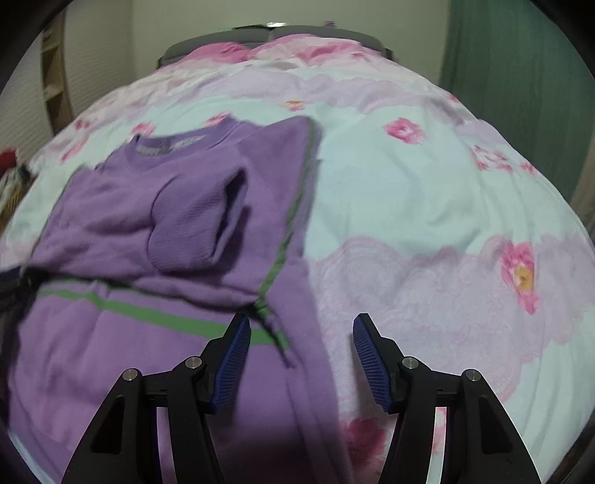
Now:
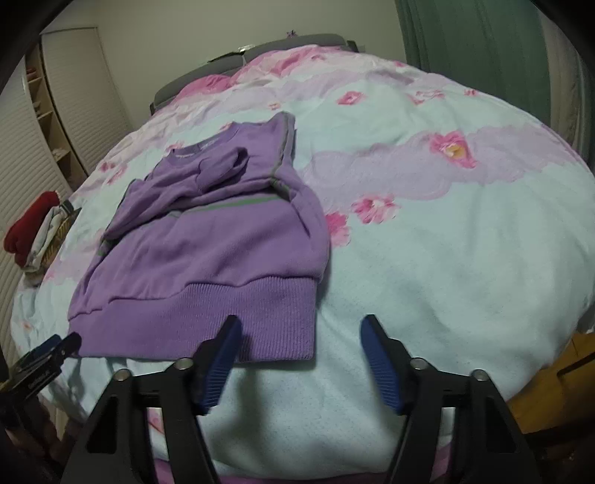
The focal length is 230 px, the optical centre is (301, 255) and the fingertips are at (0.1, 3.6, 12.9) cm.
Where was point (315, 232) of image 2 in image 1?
out of view
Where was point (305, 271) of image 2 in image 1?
out of view
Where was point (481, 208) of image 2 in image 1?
[531, 405]
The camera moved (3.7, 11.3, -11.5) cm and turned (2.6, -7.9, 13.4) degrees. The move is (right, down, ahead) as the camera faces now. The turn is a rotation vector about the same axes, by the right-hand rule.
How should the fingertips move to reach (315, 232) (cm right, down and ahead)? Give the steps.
Match in image 1: out of view, so can't triangulate
Estimated depth ≈ 15.9 cm
Right of the camera = (x - centre x) × depth / focal length = (315 - 301) × 15.9 / 230 = 1.0 cm
Down from the camera = (y - centre y) × depth / focal length = (232 - 255) × 15.9 / 230 = -1.6 cm
Offset = (right, down, depth) - fingertips = (1.0, -1.6, 15.9) - (0.1, 3.6, 12.9) = (0.9, -5.2, 3.0) cm
Between the fingers? no
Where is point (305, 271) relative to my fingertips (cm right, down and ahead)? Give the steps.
Match in image 1: out of view, so can't triangulate
Estimated depth ≈ 13.8 cm
Right of the camera = (x - centre x) × depth / focal length = (305 - 301) × 13.8 / 230 = 0.2 cm
Down from the camera = (y - centre y) × depth / focal length = (271 - 255) × 13.8 / 230 = 1.0 cm
Offset = (right, down, depth) - fingertips = (0.2, 1.0, 13.8) - (0.1, 3.6, 12.9) = (0.1, -2.6, 0.9) cm
Between the fingers? no
